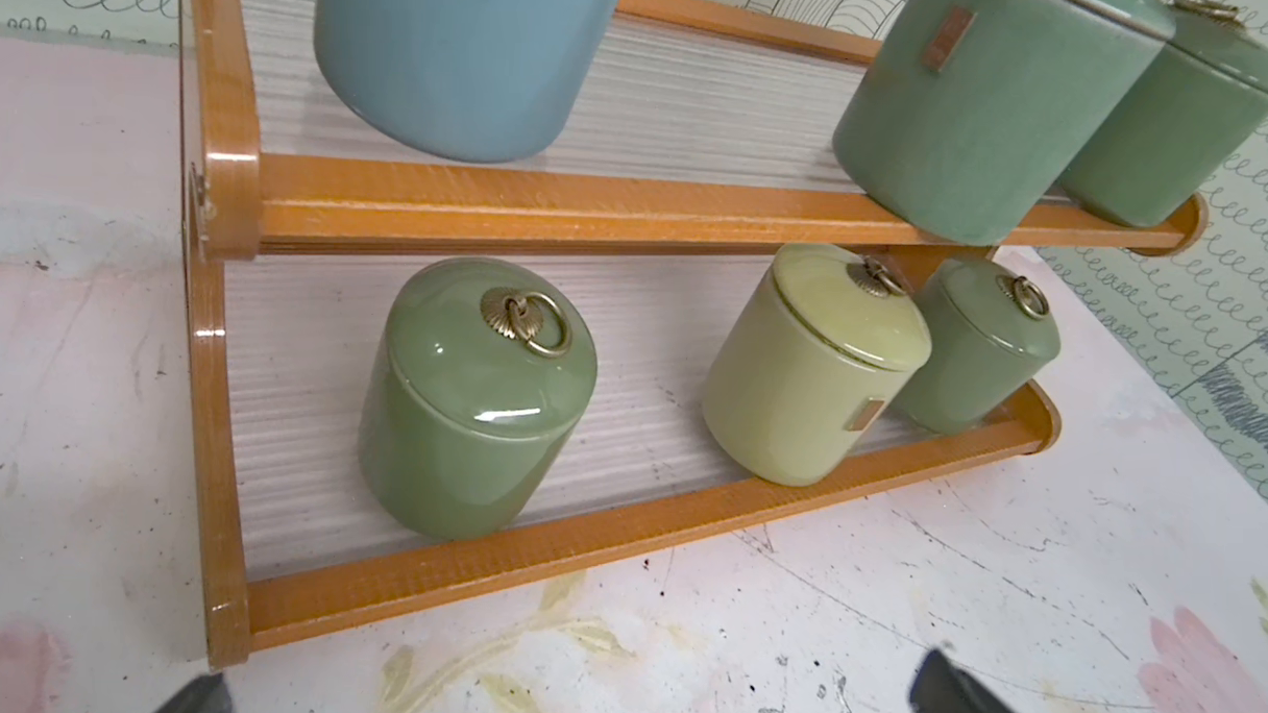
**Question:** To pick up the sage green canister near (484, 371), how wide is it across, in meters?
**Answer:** 0.068

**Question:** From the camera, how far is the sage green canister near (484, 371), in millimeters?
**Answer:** 222

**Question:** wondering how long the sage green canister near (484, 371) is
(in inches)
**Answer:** 3.9

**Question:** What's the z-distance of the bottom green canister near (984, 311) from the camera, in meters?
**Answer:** 0.379

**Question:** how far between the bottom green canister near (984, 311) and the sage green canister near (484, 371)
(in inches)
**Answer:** 11.6

